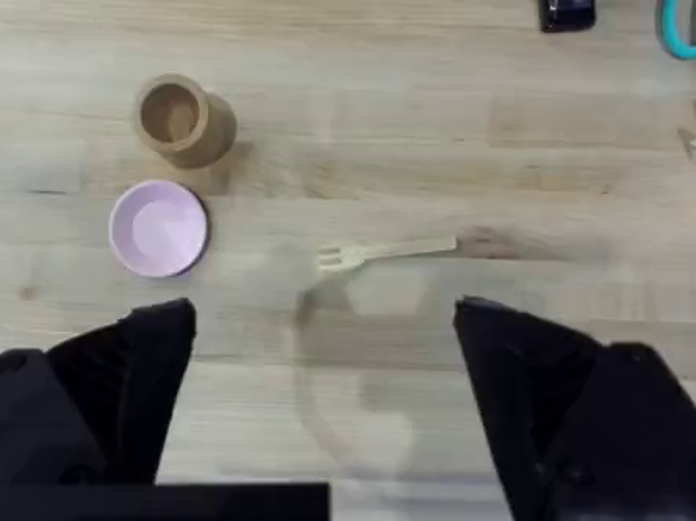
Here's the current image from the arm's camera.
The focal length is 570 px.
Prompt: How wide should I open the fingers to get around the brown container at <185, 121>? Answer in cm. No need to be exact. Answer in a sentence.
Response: A grasp on the brown container at <185, 121> requires a jaw opening of about 8cm.

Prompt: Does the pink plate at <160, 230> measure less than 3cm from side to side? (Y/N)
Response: N

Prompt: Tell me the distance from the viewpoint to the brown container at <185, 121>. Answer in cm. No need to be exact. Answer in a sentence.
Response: Measured from the camera, the brown container at <185, 121> is 44cm away.

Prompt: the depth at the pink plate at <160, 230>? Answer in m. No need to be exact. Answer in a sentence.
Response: The range from the camera to the pink plate at <160, 230> is 0.47m.

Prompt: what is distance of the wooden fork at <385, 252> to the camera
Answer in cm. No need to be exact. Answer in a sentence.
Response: The wooden fork at <385, 252> has a depth from the camera of 46cm.

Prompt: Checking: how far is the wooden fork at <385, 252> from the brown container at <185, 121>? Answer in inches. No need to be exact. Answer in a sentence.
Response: The wooden fork at <385, 252> and the brown container at <185, 121> are 7in apart.

